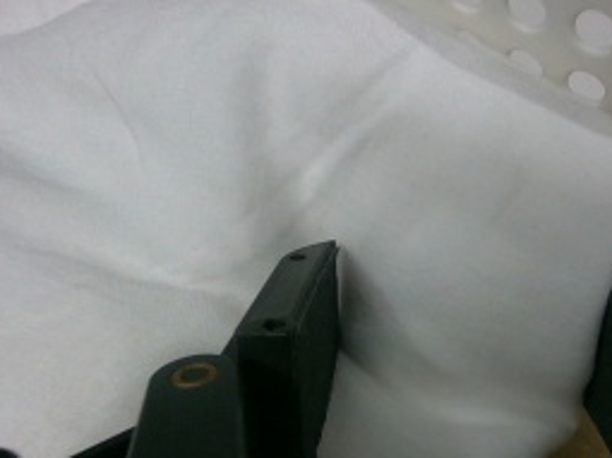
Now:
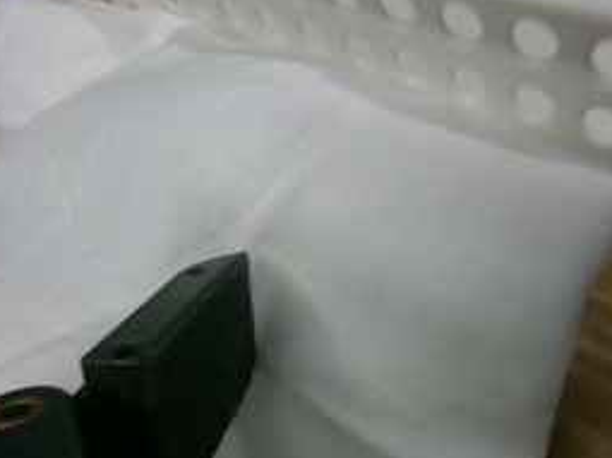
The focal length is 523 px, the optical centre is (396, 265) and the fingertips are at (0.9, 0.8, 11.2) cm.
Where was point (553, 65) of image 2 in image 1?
out of view
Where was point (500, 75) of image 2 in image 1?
out of view
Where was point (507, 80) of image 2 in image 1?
[568, 3]
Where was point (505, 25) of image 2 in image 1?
out of view
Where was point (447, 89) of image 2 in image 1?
[501, 18]
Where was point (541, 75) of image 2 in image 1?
out of view
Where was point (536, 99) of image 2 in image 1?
[600, 25]
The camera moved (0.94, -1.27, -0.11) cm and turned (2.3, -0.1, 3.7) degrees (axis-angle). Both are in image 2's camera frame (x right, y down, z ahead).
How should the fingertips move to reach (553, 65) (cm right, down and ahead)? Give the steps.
Same point in image 1: out of view, so can't triangulate
Depth: about 9.7 cm
Right of the camera = (x - centre x) * depth / focal length = (553 - 396) * 9.7 / 523 = 2.9 cm
Down from the camera = (y - centre y) * depth / focal length = (65 - 265) * 9.7 / 523 = -3.7 cm
Offset = (right, down, depth) - fingertips = (2.9, -3.7, 9.7) - (0.9, 0.8, 11.2) = (2.0, -4.5, -1.5) cm
Between the fingers? no
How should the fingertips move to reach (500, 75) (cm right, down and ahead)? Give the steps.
Same point in image 1: out of view, so can't triangulate
Depth: about 10.9 cm
Right of the camera = (x - centre x) * depth / focal length = (500 - 396) * 10.9 / 523 = 2.2 cm
Down from the camera = (y - centre y) * depth / focal length = (75 - 265) * 10.9 / 523 = -4.0 cm
Offset = (right, down, depth) - fingertips = (2.2, -4.0, 10.9) - (0.9, 0.8, 11.2) = (1.3, -4.8, -0.3) cm
Between the fingers? no
